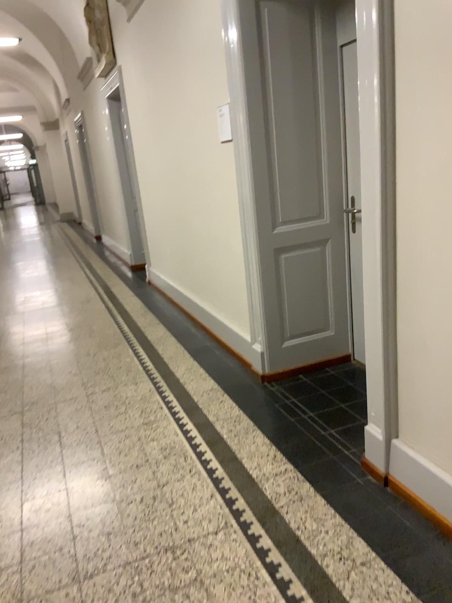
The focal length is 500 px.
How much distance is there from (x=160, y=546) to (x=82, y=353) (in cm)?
244

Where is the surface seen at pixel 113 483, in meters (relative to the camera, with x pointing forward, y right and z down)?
(2.36, -0.53, 0.89)

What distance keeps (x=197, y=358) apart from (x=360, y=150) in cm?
226

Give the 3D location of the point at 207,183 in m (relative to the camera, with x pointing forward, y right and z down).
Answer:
(3.70, -0.13, -0.82)

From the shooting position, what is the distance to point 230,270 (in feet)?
11.7

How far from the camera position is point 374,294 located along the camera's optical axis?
1995mm

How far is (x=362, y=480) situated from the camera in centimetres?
218

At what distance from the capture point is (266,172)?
2939 millimetres

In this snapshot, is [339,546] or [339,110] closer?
[339,546]

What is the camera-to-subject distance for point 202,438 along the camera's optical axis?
8.74ft

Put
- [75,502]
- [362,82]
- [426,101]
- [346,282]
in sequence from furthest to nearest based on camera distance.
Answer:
[346,282] > [75,502] > [362,82] > [426,101]

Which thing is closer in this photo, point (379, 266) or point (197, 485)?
point (379, 266)

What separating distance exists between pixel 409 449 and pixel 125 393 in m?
1.91

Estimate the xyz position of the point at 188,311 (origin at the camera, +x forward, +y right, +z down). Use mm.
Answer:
(4762, -348, 152)

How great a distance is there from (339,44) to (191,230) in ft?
6.36

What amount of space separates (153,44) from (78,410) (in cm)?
322

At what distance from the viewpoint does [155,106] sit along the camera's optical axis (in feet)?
15.4

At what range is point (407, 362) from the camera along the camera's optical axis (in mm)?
1942

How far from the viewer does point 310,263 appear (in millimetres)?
3199

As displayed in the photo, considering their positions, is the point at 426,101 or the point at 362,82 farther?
the point at 362,82

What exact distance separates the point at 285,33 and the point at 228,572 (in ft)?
8.77

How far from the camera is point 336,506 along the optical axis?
2.05 metres

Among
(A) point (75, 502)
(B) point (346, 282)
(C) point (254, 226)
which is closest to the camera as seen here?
(A) point (75, 502)
